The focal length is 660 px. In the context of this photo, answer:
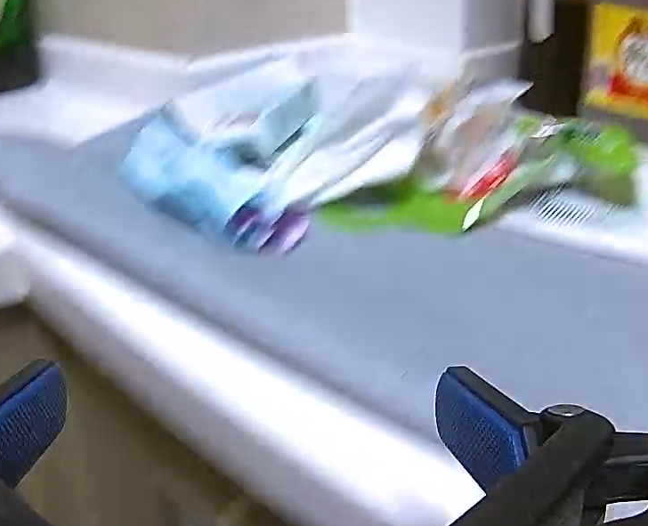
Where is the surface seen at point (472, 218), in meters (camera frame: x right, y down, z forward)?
(0.087, -0.025, 0.386)

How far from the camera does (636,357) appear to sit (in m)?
0.26

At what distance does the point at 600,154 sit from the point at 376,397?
0.829 feet

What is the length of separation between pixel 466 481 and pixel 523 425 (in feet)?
0.41

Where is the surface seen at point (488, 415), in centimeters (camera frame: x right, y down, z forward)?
(2.9, 2.6, 11.1)

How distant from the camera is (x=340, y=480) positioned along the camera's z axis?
221 mm

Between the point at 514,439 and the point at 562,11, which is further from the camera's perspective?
the point at 562,11

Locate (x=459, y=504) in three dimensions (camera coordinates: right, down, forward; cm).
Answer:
(4.6, 8.0, 20.9)

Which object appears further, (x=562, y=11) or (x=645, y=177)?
(x=562, y=11)

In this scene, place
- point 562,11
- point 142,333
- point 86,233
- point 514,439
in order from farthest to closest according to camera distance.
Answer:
point 562,11 → point 86,233 → point 142,333 → point 514,439

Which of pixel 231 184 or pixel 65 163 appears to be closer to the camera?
pixel 231 184

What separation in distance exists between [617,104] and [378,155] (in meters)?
0.32

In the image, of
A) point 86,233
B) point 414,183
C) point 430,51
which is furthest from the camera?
point 430,51

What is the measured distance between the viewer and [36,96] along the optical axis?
71.5 centimetres

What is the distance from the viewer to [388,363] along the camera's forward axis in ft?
0.83

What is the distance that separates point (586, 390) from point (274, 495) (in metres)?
0.13

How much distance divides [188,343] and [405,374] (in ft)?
0.33

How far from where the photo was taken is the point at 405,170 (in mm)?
397

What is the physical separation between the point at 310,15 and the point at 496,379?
0.53 meters

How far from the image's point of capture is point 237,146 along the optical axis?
0.46 m

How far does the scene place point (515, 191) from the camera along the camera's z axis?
0.40 meters

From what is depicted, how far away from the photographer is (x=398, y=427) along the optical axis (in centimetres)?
23.8

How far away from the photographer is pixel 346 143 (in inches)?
16.41
